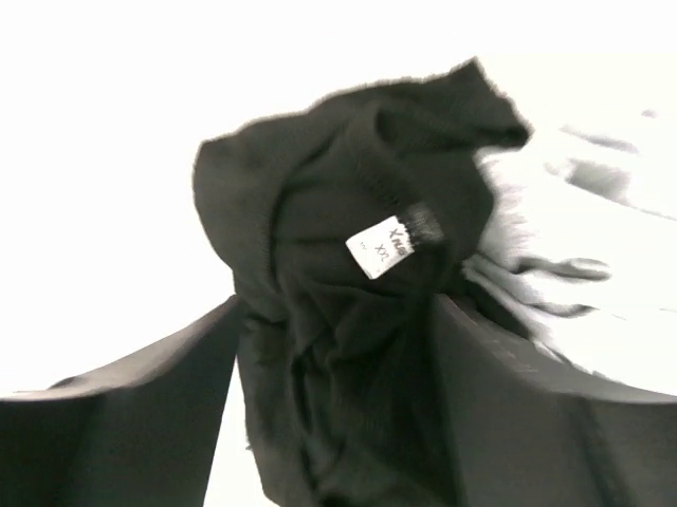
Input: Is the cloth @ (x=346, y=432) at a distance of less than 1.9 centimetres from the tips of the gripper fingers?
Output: No
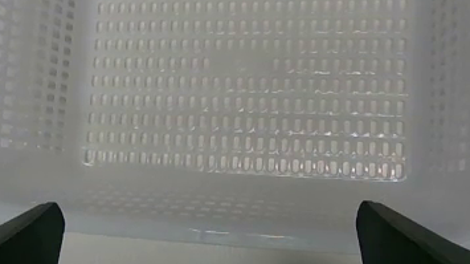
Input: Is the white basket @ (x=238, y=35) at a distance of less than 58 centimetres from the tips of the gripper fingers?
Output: Yes
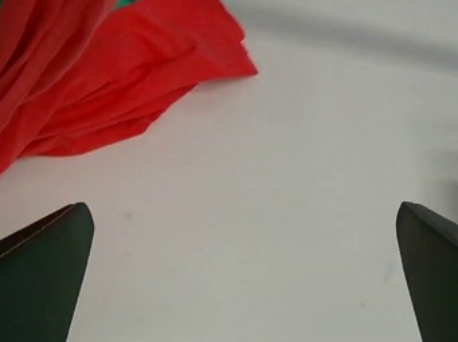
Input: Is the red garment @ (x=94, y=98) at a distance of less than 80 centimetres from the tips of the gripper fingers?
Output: Yes
